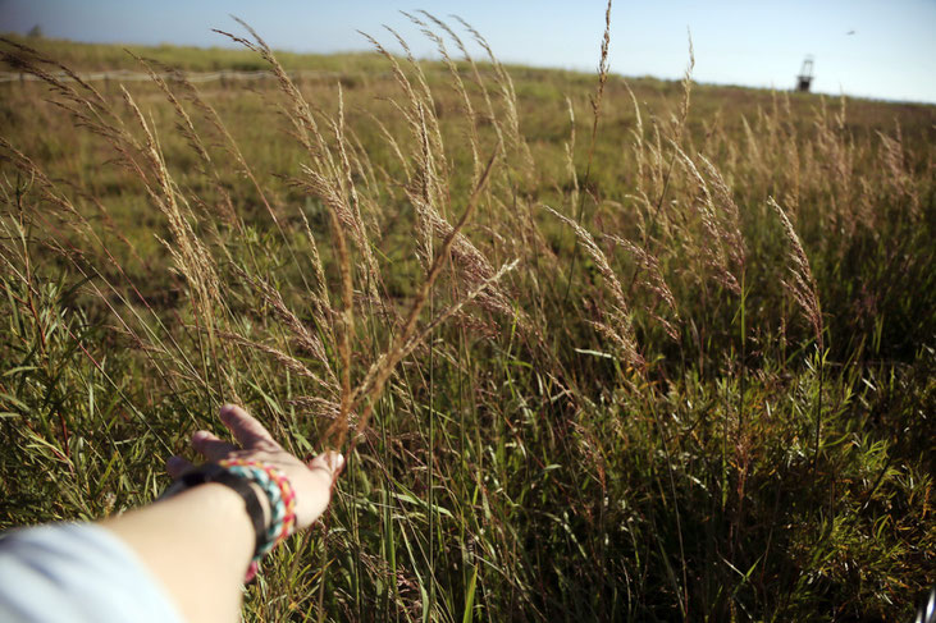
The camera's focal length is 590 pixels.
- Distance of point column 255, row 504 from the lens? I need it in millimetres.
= 344
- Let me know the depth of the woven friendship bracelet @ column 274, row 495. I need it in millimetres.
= 355
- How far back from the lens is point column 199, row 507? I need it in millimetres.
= 321
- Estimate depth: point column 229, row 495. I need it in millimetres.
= 336
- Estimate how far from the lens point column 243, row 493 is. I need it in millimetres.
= 342
